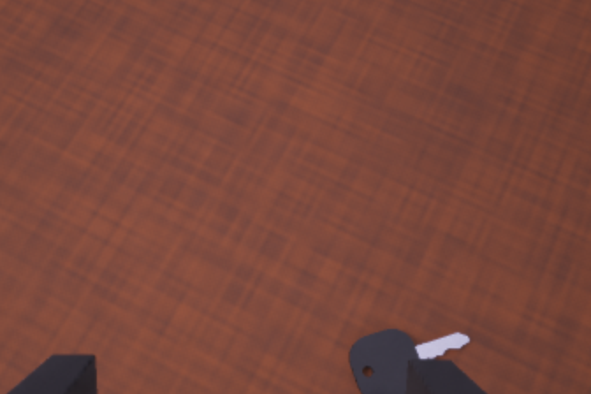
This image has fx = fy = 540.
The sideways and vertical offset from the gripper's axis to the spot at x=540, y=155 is 0.119 m to the right and 0.044 m up.
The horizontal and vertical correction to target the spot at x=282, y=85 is 0.012 m to the right and 0.074 m up.
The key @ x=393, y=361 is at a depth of 0.199 m.
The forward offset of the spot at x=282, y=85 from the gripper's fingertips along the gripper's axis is 0.139 m.
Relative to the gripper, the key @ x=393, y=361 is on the right.
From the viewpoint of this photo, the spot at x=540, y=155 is 0.225 m away.
